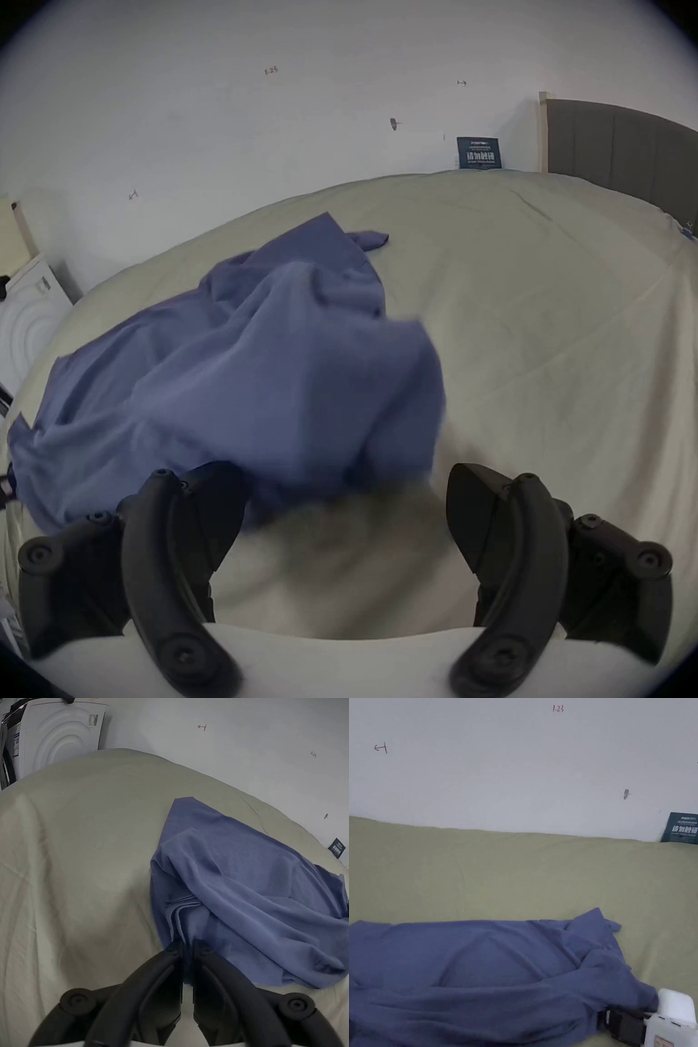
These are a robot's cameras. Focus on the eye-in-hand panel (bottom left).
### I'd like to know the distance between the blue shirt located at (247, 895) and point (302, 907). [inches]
It comes to 4 inches.

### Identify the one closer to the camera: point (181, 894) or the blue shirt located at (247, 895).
Point (181, 894) is in front.

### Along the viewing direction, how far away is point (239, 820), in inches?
That's 13 inches.

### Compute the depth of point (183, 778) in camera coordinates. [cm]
The depth is 47 centimetres.

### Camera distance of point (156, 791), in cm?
31 centimetres, roughly.

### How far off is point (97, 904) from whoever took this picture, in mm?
That's 127 millimetres.

